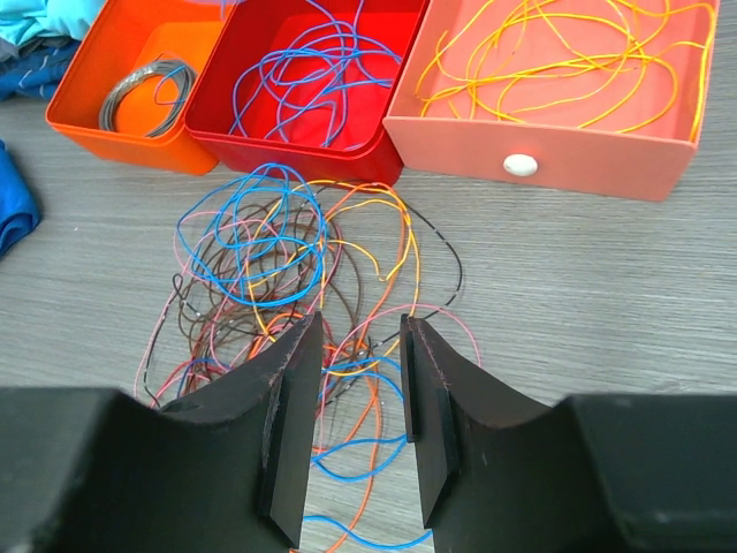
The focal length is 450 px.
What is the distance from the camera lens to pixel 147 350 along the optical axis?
0.39 meters

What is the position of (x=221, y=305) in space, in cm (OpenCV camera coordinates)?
(-12.2, 2.5, 37.1)

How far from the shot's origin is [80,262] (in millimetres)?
449

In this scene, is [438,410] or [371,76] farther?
[371,76]

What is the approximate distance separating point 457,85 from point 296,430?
342 mm

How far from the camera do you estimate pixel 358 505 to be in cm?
29.4

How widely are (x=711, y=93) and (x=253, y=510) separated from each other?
1.243 ft

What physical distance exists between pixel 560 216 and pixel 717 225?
92 millimetres

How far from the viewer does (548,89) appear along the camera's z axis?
1.124 feet

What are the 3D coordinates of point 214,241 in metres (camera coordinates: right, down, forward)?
(-0.139, -0.031, 0.402)

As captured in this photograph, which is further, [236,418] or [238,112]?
[238,112]

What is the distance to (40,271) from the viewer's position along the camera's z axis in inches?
18.26

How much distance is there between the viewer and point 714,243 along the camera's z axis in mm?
275

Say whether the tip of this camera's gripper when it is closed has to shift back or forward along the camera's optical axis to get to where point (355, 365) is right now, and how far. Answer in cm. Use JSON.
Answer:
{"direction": "forward", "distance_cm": 17.2}

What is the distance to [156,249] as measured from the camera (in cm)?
42.2

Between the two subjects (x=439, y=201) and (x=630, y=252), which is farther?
(x=439, y=201)

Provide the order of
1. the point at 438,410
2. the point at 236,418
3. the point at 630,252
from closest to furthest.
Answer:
1. the point at 236,418
2. the point at 438,410
3. the point at 630,252

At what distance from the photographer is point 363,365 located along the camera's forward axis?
31.9cm

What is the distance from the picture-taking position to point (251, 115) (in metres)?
0.43

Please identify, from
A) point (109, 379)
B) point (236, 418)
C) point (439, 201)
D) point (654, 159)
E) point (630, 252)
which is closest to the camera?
point (236, 418)

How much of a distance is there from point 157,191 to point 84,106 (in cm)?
13.8

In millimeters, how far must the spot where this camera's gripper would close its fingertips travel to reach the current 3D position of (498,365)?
173

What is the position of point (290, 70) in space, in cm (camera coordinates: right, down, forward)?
(-7.7, -19.9, 43.5)

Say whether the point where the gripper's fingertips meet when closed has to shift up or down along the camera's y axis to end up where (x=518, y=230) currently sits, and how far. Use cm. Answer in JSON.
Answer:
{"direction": "up", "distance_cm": 5.0}

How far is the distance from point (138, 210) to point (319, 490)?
320mm

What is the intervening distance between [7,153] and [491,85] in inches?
21.71

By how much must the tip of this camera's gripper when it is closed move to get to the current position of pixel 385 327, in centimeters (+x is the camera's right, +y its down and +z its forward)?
(1.4, 1.9, 17.6)
